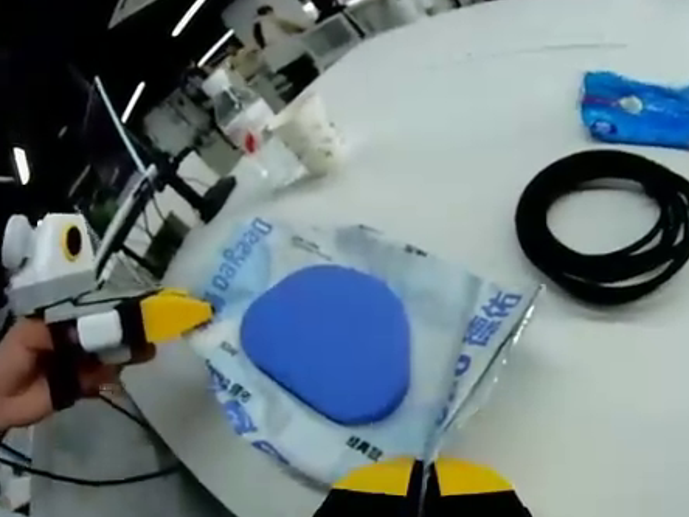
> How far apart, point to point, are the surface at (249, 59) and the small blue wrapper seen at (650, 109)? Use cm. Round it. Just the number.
408
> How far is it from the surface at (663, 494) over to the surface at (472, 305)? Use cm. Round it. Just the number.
12
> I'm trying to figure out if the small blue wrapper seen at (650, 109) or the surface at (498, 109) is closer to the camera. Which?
small blue wrapper seen at (650, 109)
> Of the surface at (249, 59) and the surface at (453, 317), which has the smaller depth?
surface at (453, 317)
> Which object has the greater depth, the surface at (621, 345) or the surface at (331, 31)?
surface at (331, 31)
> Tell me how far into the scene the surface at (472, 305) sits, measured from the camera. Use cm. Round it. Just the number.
13
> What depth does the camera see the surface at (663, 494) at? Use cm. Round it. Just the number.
5
